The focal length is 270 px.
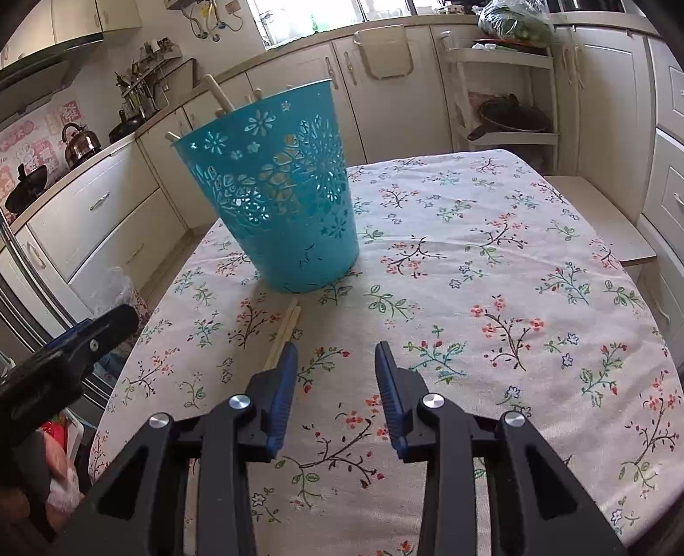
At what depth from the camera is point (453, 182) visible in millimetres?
310

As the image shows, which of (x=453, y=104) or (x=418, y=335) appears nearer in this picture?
(x=418, y=335)

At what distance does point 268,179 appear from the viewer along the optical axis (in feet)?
0.528

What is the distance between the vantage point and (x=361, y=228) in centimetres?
28.6

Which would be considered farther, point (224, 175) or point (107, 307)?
point (107, 307)

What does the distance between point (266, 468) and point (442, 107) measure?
1.126 meters

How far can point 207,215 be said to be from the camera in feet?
4.441

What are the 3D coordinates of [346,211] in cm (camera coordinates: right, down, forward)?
(0.4, -5.4, 21.8)

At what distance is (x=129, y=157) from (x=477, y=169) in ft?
4.974

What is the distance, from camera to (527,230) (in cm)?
21.4

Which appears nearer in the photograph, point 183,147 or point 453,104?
point 183,147

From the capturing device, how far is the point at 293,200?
0.177 metres

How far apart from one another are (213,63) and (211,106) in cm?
64.3

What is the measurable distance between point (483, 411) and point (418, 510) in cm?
6.3

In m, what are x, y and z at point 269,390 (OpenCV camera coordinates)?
(-0.025, 0.038, 0.085)

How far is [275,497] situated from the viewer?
0.111 m

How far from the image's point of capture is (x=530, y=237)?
20.7cm
